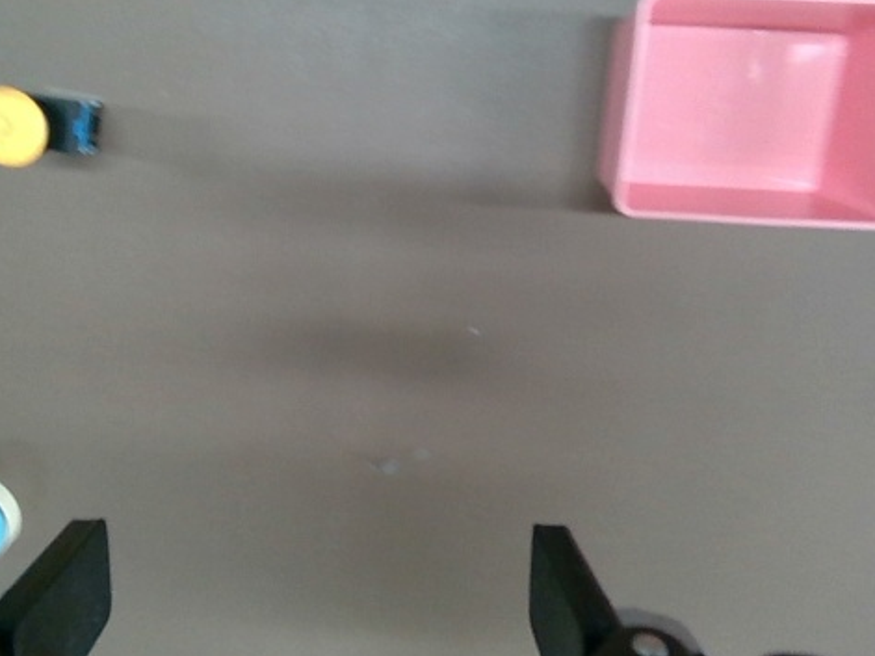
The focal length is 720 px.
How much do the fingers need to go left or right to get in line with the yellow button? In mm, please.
Roughly 171mm to the left.
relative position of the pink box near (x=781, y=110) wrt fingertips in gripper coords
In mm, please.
248mm to the right, 129mm up and 262mm forward, relative to the hand.
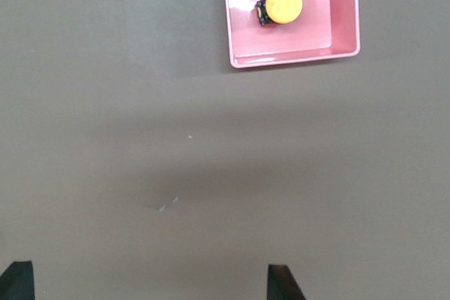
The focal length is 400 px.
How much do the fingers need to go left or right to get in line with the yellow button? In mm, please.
Roughly 124mm to the right.
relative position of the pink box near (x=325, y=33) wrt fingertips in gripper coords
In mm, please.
199mm to the right, 142mm up and 358mm forward, relative to the hand.
